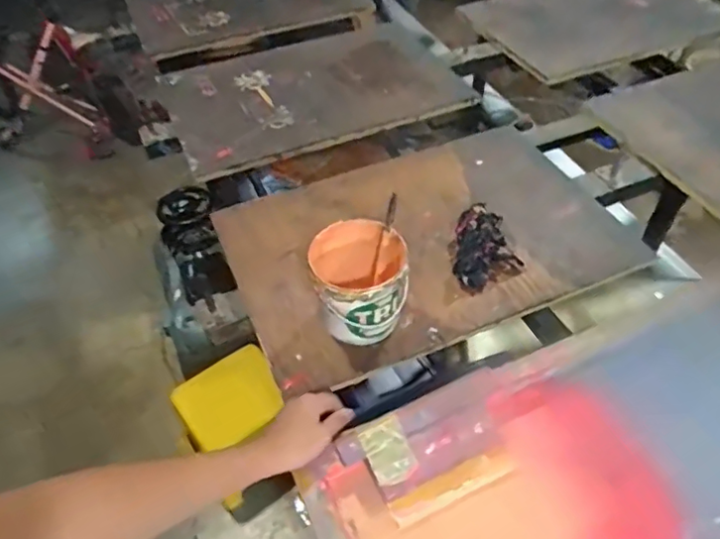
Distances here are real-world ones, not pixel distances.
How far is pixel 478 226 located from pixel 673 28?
43.89 inches

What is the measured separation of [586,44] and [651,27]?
0.548 ft

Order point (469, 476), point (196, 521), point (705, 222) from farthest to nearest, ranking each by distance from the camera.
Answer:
point (705, 222) → point (196, 521) → point (469, 476)

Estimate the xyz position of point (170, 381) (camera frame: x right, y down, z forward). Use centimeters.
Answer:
(-60.6, 35.9, 183.6)

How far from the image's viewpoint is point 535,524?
2.042 ft

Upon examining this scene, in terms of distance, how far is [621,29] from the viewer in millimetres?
1605

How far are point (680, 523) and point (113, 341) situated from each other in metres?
1.75

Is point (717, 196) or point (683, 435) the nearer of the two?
point (683, 435)

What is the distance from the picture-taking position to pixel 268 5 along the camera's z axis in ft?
5.10

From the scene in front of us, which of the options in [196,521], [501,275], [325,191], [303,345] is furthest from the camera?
[196,521]

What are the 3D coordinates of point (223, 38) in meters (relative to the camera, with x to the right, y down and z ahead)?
(-0.361, -0.613, 1.525)

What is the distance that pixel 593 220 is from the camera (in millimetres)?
907

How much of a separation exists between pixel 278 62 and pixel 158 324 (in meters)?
0.95

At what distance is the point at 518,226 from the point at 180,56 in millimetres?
957

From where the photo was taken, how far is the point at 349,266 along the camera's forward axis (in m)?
0.81

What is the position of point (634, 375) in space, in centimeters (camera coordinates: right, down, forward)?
(34.4, 13.3, 72.3)

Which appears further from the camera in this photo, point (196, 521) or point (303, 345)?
point (196, 521)

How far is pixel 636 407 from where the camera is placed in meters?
0.70

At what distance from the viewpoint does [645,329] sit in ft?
2.49

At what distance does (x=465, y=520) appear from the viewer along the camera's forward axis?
630 mm

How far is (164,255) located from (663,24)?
1673mm

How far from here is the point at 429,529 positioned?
2.053ft

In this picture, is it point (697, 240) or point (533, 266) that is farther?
point (697, 240)
